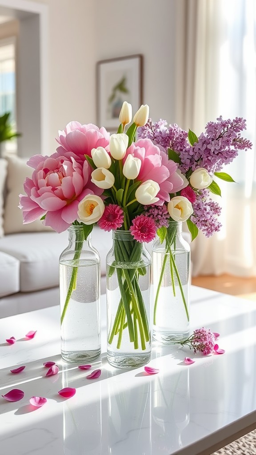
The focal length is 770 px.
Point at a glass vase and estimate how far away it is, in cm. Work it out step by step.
Position in the image: (79, 299)
Edges: (78, 226), (81, 361)
Span in the image = sqrt((81 - 78)**2 + (361 - 226)**2) = 135 px
Real span ~ 22.8 cm
Distance from the camera = focal length * real span / span in the image = 770 * 22.8 / 135 = 130.0 cm
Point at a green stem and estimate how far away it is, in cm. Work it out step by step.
Position in the image: (73, 275)
Edges: (60, 325), (80, 233)
Span in the image = sqrt((80 - 60)**2 + (325 - 233)**2) = 94 px
Real span ~ 15.8 cm
Distance from the camera = focal length * real span / span in the image = 770 * 15.8 / 94 = 129.4 cm
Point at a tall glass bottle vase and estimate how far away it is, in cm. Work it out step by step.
Position in the image: (128, 301)
Edges: (126, 230), (130, 367)
Span in the image = sqrt((130 - 126)**2 + (367 - 230)**2) = 137 px
Real span ~ 22.5 cm
Distance from the camera = focal length * real span / span in the image = 770 * 22.5 / 137 = 126.5 cm
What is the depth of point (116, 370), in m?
1.31
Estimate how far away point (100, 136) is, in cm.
123.3
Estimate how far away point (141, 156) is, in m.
1.20
